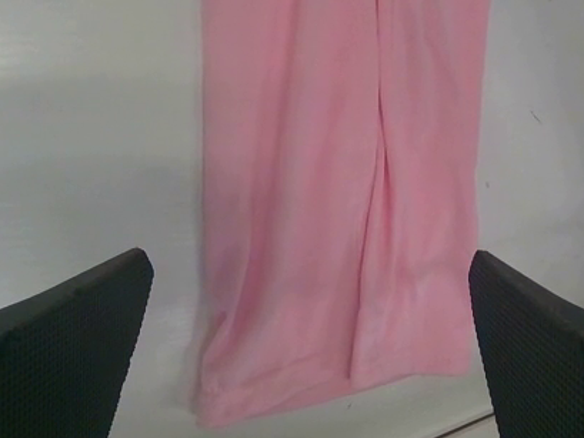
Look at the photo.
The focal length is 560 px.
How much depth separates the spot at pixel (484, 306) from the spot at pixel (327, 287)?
22.3 cm
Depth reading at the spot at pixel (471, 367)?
44.0 cm
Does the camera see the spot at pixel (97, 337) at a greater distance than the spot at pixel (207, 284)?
No
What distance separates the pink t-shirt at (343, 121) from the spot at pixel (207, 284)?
12.6 cm
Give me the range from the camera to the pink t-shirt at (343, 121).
34.1 cm
